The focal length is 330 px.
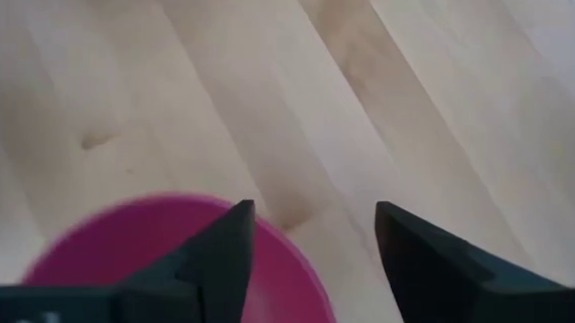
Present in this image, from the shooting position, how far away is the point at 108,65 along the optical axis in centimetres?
23.8

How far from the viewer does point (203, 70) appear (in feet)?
0.78

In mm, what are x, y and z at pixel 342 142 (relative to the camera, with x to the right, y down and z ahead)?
(39, -14, 231)

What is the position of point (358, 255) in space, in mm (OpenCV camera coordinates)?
(48, 63, 219)

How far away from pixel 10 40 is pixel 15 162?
9.2 cm

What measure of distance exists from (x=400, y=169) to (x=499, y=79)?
4.08 inches

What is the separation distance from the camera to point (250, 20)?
0.24 m

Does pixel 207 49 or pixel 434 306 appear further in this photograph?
pixel 207 49

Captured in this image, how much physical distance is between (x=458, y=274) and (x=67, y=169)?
24.8 cm

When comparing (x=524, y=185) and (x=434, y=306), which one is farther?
(x=524, y=185)

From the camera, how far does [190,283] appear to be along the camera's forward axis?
56 millimetres

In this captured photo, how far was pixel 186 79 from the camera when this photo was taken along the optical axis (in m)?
0.24

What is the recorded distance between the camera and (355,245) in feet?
0.72

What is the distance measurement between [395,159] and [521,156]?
0.301 ft

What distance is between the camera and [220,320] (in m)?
0.07

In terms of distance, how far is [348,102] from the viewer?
0.23 metres

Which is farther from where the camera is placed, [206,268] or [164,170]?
[164,170]
